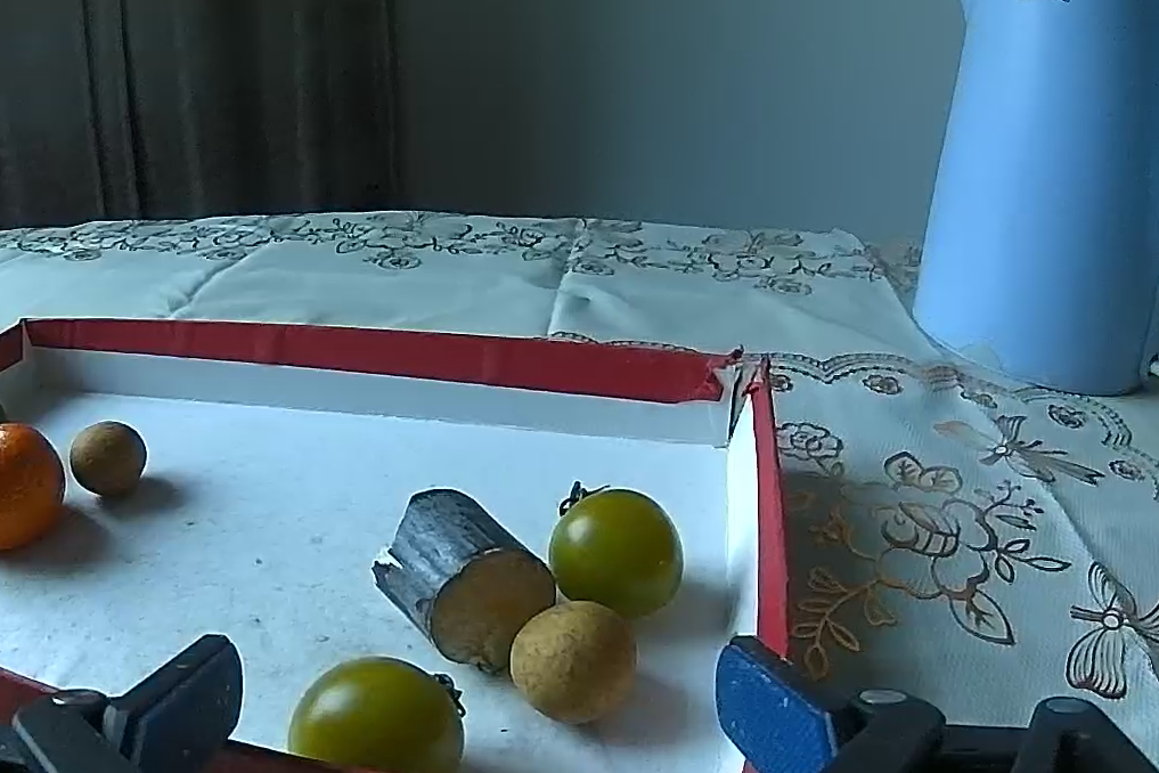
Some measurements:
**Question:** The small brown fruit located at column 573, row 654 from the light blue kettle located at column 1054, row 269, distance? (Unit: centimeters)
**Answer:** Roughly 34.1 cm

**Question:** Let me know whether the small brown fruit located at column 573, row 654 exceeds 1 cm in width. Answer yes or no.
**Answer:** Yes

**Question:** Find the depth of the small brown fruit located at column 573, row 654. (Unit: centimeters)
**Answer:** Roughly 18.4 cm

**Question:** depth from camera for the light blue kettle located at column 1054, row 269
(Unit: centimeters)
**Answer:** Roughly 35.0 cm

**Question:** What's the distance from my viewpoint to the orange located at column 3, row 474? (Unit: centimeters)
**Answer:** Roughly 24.2 cm

